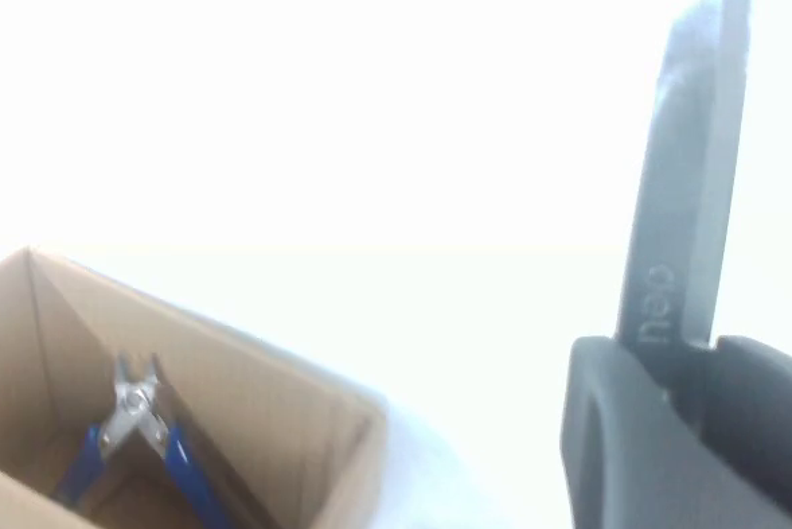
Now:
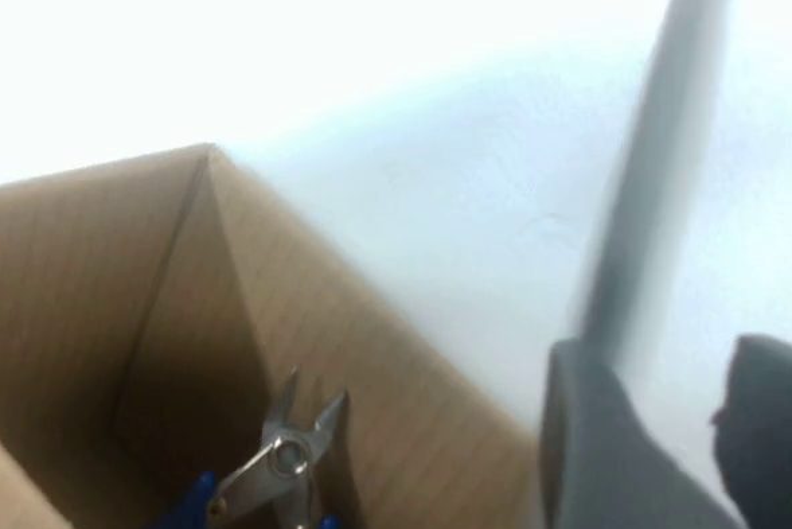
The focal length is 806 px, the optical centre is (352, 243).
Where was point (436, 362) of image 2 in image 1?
[186, 323]
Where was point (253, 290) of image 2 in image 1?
[87, 316]
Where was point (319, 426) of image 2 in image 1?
[146, 376]
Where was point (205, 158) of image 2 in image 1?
[28, 252]
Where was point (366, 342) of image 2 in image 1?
[152, 324]
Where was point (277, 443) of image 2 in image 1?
[124, 393]
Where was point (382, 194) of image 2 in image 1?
[145, 233]
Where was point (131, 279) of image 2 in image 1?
[17, 335]
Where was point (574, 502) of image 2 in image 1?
on the gripper
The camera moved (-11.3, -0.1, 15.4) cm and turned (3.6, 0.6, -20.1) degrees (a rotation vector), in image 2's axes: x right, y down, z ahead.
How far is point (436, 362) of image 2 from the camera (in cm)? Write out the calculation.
Match in image 1: (186, 323)
Lens distortion: small
Corrected for the turn = (186, 323) rotated by (-3.6, -0.6, 20.1) degrees = (150, 310)
Disparity in x = 150 - 436 = -286 px
Pixels from centre = 150 - 352 = -202 px
Depth = (focal length * move right - pixels from centre * move ahead) / disparity = (806 * (-11.3) - (-202) * 15.4) / (-286) = (-9107.8 - (-3110.8)) / (-286) = -5997 / (-286) = 21.0 cm
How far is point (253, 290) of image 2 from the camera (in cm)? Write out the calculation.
Match in image 1: (87, 316)
Lens distortion: small
Corrected for the turn = (87, 316) rotated by (-3.6, -0.6, 20.1) degrees = (59, 269)
Disparity in x = 59 - 253 = -194 px
Pixels from centre = 59 - 352 = -293 px
Depth = (focal length * move right - pixels from centre * move ahead) / disparity = (806 * (-11.3) - (-293) * 15.4) / (-194) = (-9107.8 - (-4512.2)) / (-194) = -4595.6 / (-194) = 23.7 cm
